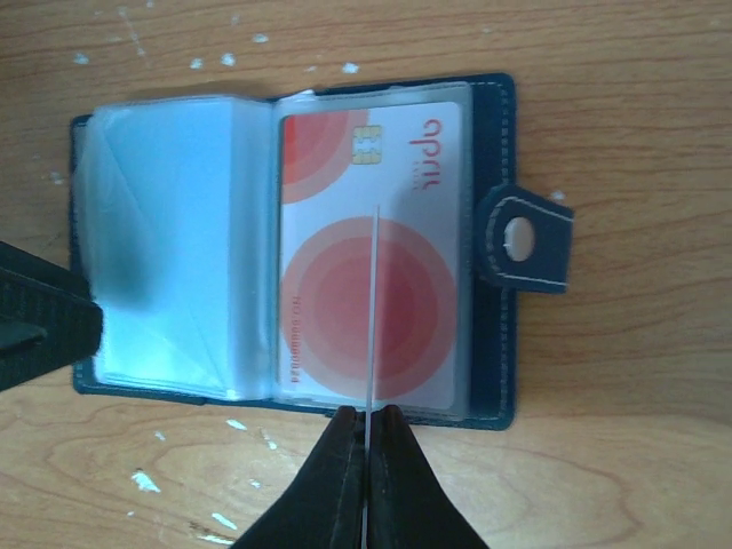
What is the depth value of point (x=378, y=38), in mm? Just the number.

140

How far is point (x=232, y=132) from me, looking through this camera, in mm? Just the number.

138

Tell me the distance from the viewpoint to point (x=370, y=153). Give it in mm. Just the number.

131

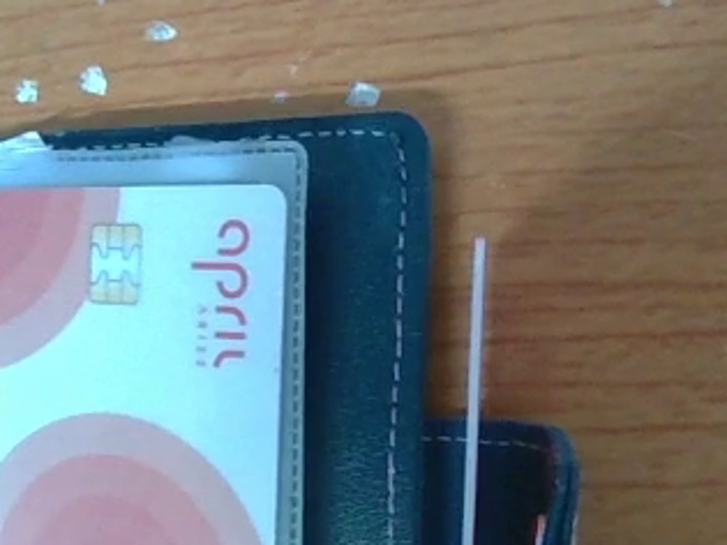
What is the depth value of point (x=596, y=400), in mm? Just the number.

118

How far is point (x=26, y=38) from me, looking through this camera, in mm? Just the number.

154

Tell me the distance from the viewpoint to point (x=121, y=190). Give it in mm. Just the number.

130

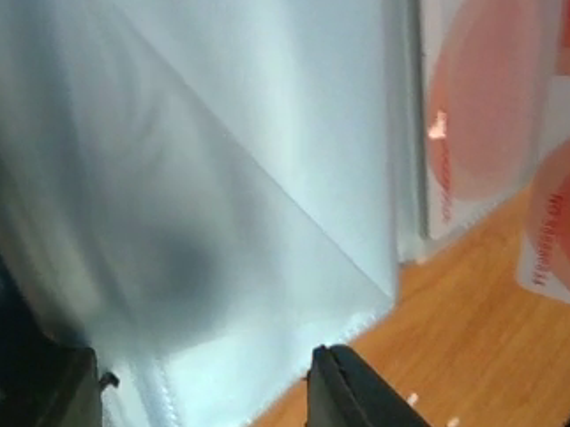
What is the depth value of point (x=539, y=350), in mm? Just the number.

252

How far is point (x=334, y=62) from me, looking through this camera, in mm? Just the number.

102

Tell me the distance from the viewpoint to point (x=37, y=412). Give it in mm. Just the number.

73

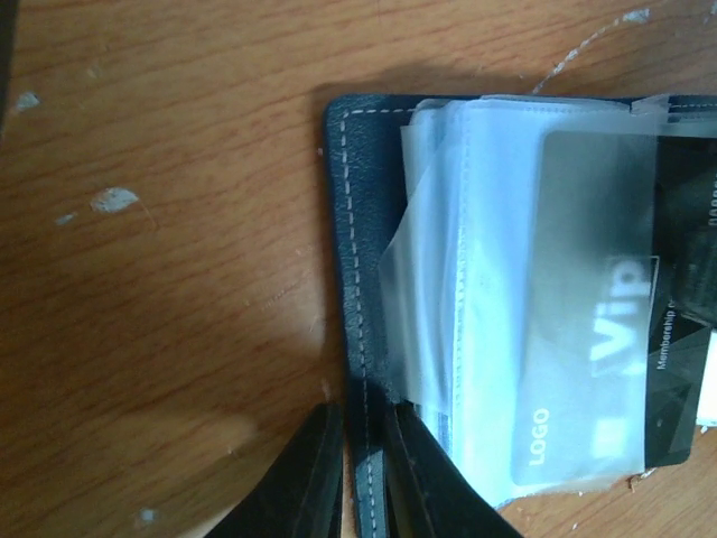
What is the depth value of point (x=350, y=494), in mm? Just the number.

102

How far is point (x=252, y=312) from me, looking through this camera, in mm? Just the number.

86

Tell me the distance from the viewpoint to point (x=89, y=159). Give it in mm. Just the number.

70

